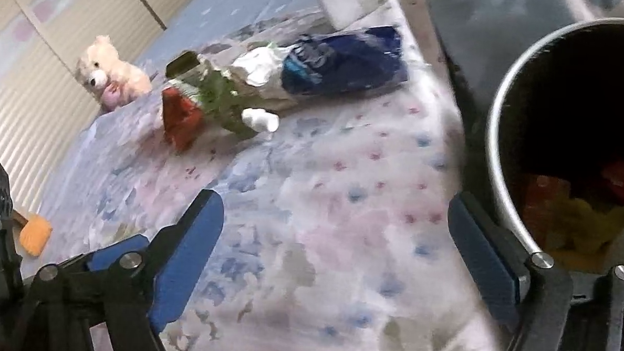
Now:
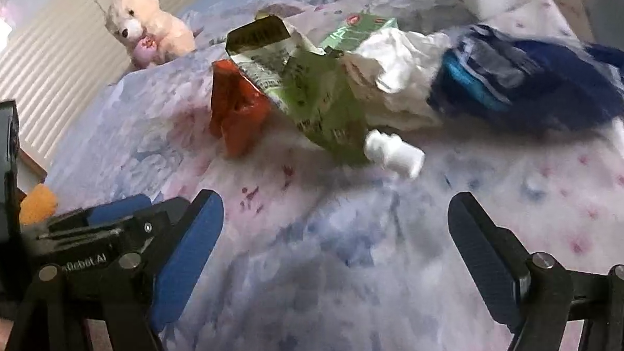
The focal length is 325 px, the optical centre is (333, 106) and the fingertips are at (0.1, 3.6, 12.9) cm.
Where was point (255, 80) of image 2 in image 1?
[187, 95]
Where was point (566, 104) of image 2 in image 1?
[356, 70]
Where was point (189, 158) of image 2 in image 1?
[152, 163]
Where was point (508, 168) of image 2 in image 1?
[335, 119]
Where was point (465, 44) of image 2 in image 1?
[296, 48]
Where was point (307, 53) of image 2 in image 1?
[212, 71]
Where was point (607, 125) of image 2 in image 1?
[399, 78]
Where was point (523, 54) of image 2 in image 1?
[326, 45]
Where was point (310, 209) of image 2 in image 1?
[223, 168]
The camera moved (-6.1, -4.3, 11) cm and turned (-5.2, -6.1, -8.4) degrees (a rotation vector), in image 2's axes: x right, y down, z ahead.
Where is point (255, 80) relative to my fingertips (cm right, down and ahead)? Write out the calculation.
Match in image 1: (187, 95)
Lens distortion: too large to triangulate
Depth by eye ~ 19.2 cm
Right of the camera = (x - centre x) * depth / focal length = (255 - 333) * 19.2 / 325 = -4.6 cm
Down from the camera = (y - centre y) * depth / focal length = (80 - 106) * 19.2 / 325 = -1.5 cm
From the fingertips = (right, down, depth) - fingertips = (-4.6, -1.5, 19.2) - (0.1, 3.6, 12.9) = (-4.7, -5.1, 6.3) cm
Between the fingers? no
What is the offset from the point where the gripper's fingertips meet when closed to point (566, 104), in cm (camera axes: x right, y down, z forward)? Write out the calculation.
Match in image 1: (356, 70)
Lens distortion: too large to triangulate
Depth by eye ~ 12.2 cm
Right of the camera ~ 10.8 cm
Down from the camera ~ -0.1 cm
From the fingertips = (right, down, depth) - fingertips = (10.8, -0.1, 12.2) - (0.1, 3.6, 12.9) = (10.7, -3.7, -0.7) cm
Between the fingers? no
